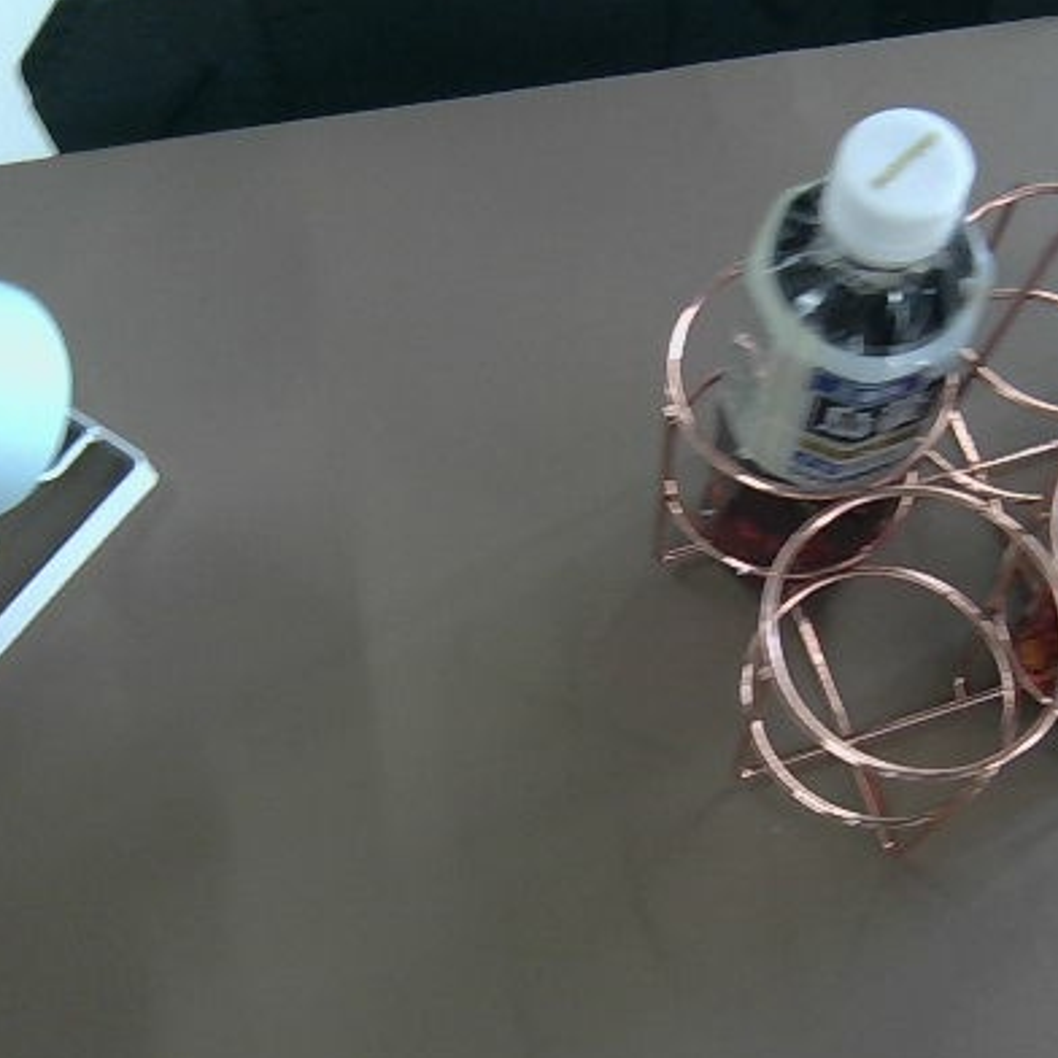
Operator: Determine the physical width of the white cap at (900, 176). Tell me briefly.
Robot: From the image, the width of the white cap at (900, 176) is estimated at 3.6 centimeters.
